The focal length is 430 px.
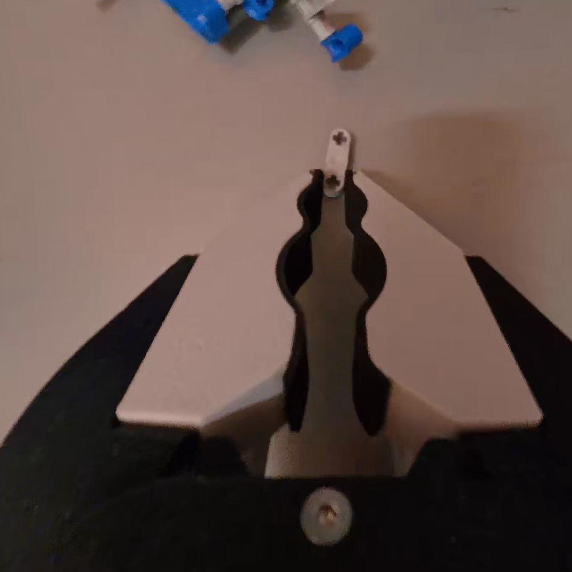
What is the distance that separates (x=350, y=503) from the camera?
56 millimetres

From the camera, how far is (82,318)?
0.171 m

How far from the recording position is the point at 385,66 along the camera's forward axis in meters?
0.150

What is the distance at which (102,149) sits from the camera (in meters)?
0.167

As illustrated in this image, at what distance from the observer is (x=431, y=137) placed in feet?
0.489

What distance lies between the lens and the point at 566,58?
140 millimetres

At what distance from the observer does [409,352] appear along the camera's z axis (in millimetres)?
76

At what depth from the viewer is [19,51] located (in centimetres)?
16.9

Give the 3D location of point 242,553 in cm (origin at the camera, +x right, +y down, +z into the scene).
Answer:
(-0.4, 2.8, 5.3)

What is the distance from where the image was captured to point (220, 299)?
0.088 m
